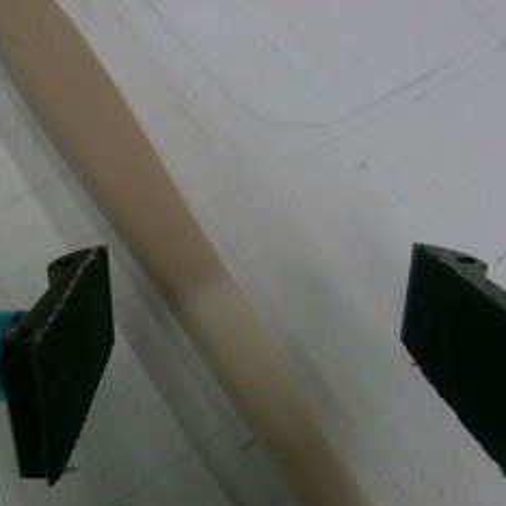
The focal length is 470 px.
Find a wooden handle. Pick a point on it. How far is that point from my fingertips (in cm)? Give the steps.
Where the fingertips would meet: pixel (246, 286), depth ~ 11.2 cm
Wooden handle: pixel (61, 81), depth ~ 13.4 cm
Ahead = object depth - fingertip depth = 13.4 - 11.2 = 2.2 cm
Right of the fingertips ~ -5.1 cm
Down from the fingertips ~ -5.7 cm
Total distance = sqrt(ahead**2 + right**2 + down**2) = sqrt(2.2**2 + (-5.1)**2 + (-5.7)**2) = 8.0 cm
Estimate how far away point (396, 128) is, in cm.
14.4
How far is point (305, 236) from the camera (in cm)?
12.9
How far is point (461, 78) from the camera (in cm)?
15.4
